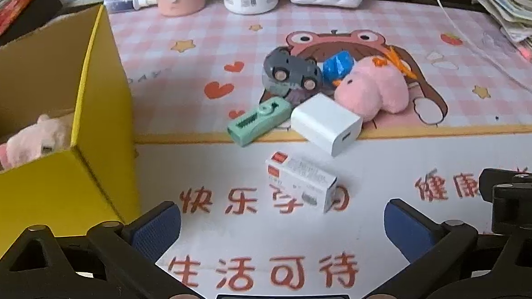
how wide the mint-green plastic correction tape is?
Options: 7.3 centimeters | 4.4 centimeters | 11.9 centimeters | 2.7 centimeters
2.7 centimeters
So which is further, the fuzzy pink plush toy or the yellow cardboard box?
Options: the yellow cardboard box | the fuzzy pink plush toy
the fuzzy pink plush toy
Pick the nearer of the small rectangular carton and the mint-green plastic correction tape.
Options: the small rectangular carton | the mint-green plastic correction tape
the small rectangular carton
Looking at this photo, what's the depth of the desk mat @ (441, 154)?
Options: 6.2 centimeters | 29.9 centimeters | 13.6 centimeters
29.9 centimeters
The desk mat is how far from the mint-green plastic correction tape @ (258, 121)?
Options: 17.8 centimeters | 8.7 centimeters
17.8 centimeters
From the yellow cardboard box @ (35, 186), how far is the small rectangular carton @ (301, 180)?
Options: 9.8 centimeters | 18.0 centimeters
18.0 centimeters
